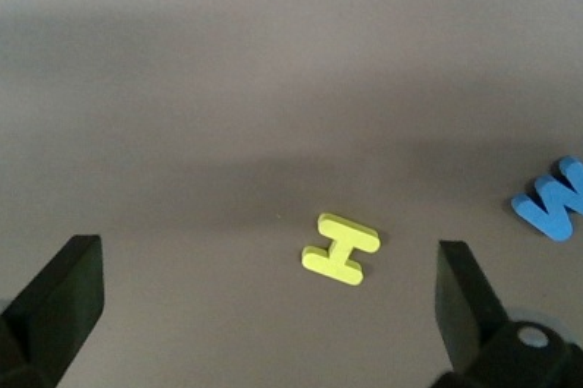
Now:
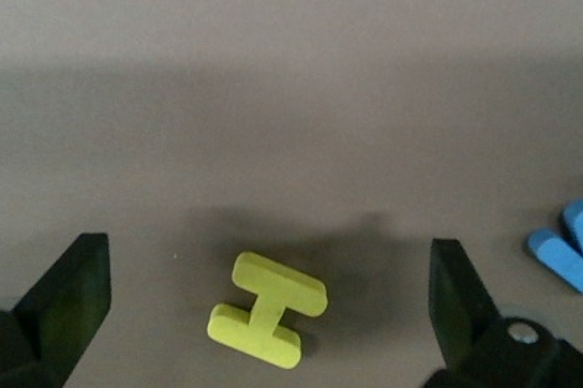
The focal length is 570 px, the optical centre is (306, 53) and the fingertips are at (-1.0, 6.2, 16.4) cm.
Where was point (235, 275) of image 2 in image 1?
[320, 228]
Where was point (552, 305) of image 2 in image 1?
[526, 242]
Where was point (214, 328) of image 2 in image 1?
[307, 261]
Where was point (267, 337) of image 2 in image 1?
[341, 266]
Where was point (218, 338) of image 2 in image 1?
[310, 267]
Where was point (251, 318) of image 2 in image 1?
[330, 254]
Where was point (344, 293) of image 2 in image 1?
[390, 236]
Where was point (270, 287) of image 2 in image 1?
[342, 235]
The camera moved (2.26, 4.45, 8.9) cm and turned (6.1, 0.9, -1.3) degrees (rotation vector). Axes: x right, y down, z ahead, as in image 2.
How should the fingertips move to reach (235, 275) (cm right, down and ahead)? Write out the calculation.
Match in image 1: (320, 228)
Lens distortion: small
With the camera's turn undone = (320, 228) rotated by (-6.1, -0.9, 1.3) degrees = (307, 297)
Shift in x = 307 − 235 = 72 px
Pixels from centre = 307 − 306 = 1 px
Depth = (focal length × move right − pixels from centre × move ahead) / shift = (570 × 2.26 − 1 × 8.9) / 72 = (1288.2 − 8.9) / 72 = 1279.3 / 72 = 17.8 cm
Right of the camera = (x − centre x) × depth / focal length = (235 − 306) × 17.8 / 570 = -2.2 cm
Down from the camera = (y − centre y) × depth / focal length = (275 − 53) × 17.8 / 570 = 6.9 cm
Offset = (right, down, depth) − fingertips = (-2.2, 6.9, 17.8) − (-1.0, 6.2, 16.4) = (-1.2, 0.7, 1.4) cm
Between the fingers? maybe
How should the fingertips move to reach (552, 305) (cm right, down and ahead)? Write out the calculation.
Match in image 1: (526, 242)
Lens distortion: small
With the camera's turn undone = (526, 242) rotated by (-6.1, -0.9, 1.3) degrees = (520, 316)
Shift in x = 520 − 552 = -32 px
Pixels from centre = 520 − 306 = 214 px
Depth = (focal length × move right − pixels from centre × move ahead) / shift = (570 × 2.26 − 214 × 8.9) / (-32) = (1288.2 − 1904.6) / (-32) = -616.4 / (-32) = 19.3 cm
Right of the camera ≈ 8.5 cm
Down from the camera ≈ 8.7 cm
Offset = (right, down, depth) − fingertips = (8.5, 8.7, 19.3) − (-1.0, 6.2, 16.4) = (9.5, 2.5, 2.9) cm
Between the fingers? no
